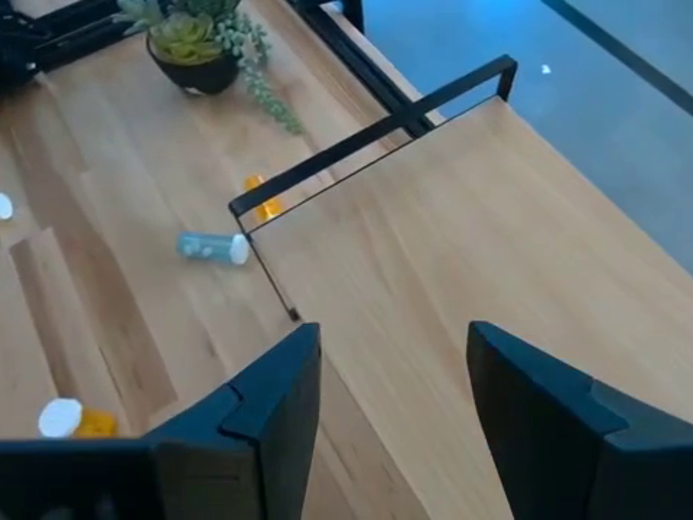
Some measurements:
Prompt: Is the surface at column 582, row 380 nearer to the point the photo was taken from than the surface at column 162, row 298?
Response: yes

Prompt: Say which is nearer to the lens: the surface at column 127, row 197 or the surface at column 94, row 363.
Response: the surface at column 94, row 363

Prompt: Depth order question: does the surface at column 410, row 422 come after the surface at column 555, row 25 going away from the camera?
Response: no

